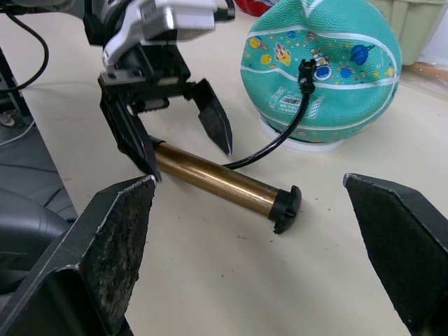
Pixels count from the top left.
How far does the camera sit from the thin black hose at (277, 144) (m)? Around 0.274m.
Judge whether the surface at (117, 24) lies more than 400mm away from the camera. No.
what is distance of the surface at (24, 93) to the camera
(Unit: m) Around 0.412m.
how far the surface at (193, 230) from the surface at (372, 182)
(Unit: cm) Around 19.1cm.
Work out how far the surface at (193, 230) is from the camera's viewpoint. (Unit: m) Around 0.253m.
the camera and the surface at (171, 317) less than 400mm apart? Yes.
